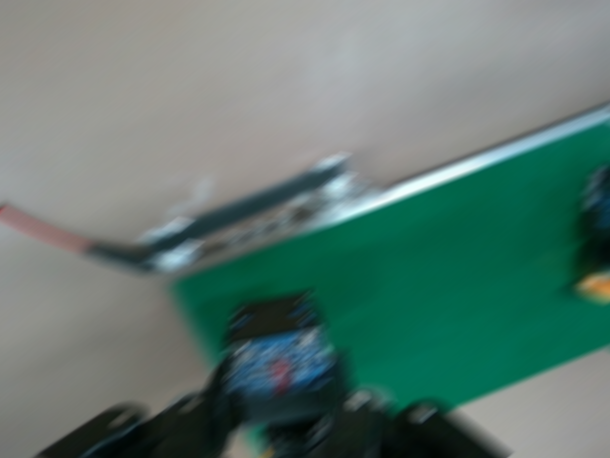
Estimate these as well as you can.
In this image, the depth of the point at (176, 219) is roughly 25.8 centimeters.
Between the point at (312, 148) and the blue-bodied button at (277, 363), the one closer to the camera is the blue-bodied button at (277, 363).
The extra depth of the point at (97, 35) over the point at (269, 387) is 9.4 centimeters.
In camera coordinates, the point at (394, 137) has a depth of 26.5 centimeters.
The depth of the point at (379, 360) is 22.8 centimeters.
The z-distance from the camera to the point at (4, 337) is 26.2 centimeters.
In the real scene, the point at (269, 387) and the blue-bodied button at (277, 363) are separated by 1.0 centimeters, point to point.
